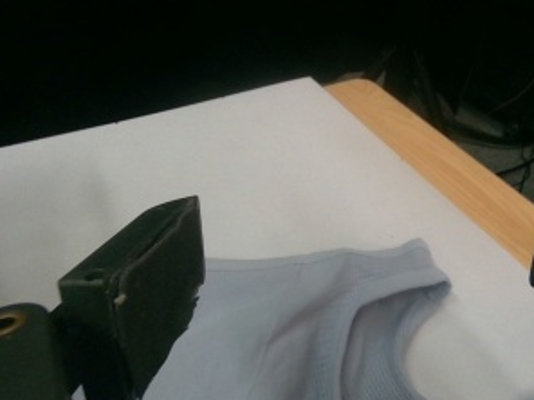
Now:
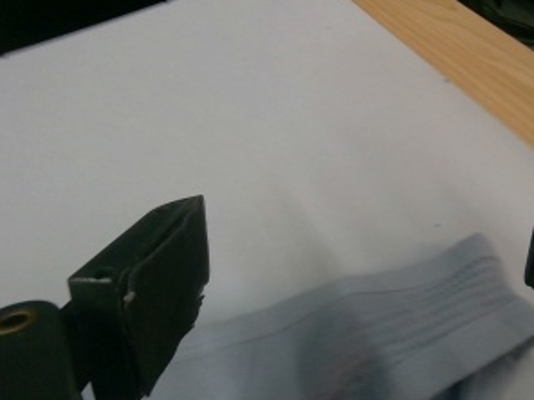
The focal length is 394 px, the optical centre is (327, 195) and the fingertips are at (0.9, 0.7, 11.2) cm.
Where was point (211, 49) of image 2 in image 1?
[254, 129]
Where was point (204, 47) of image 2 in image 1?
[249, 128]
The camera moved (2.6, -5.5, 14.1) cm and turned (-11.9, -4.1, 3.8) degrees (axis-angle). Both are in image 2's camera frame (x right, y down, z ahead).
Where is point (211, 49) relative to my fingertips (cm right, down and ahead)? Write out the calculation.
Same point in image 1: (254, 129)
Lens distortion: small
Corrected for the turn = (254, 129) rotated by (11.9, 4.1, -3.8) degrees = (272, 46)
Disparity in x = 272 − 211 = 61 px
Pixels from centre = 272 − 327 = -55 px
Depth = (focal length × move right − pixels from centre × move ahead) / disparity = (394 × 2.6 − (-55) × 14.1) / 61 = (1024.4 − (-775.5)) / 61 = 1799.9 / 61 = 29.5 cm
Right of the camera ≈ -8.7 cm
Down from the camera ≈ -11.1 cm
Offset = (right, down, depth) − fingertips = (-8.7, -11.1, 29.5) − (0.9, 0.7, 11.2) = (-9.6, -11.8, 18.3) cm
If I closed now, would that point be between the fingertips? no
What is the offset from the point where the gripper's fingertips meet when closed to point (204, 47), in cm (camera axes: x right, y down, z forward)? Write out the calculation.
Same point in image 1: (249, 128)
Lens distortion: small
Corrected for the turn = (249, 128) rotated by (11.9, 4.1, -3.8) degrees = (267, 46)
Disparity in x = 267 − 204 = 63 px
Pixels from centre = 267 − 327 = -60 px
Depth = (focal length × move right − pixels from centre × move ahead) / disparity = (394 × 2.6 − (-60) × 14.1) / 63 = (1024.4 − (-846)) / 63 = 1870.4 / 63 = 29.7 cm
Right of the camera = (x − centre x) × depth / focal length = (204 − 327) × 29.7 / 394 = -9.3 cm
Down from the camera = (y − centre y) × depth / focal length = (47 − 195) × 29.7 / 394 = -11.2 cm
Offset = (right, down, depth) − fingertips = (-9.3, -11.2, 29.7) − (0.9, 0.7, 11.2) = (-10.2, -11.9, 18.5) cm
If I closed now, would that point be between the fingertips? no
